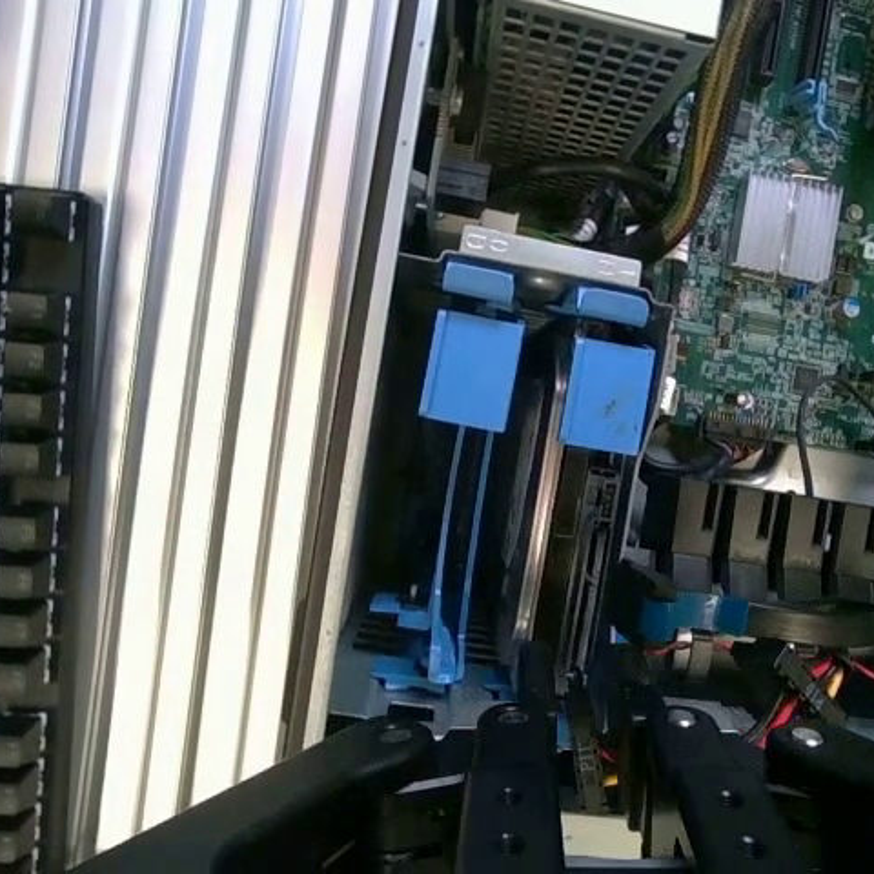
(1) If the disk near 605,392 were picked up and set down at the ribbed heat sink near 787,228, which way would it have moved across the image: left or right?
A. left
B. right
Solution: B
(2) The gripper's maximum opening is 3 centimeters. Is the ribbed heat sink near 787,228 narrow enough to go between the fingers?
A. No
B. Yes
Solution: A
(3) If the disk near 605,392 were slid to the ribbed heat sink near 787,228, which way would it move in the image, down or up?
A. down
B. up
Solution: B
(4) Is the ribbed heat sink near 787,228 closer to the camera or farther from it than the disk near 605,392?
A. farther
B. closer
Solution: A
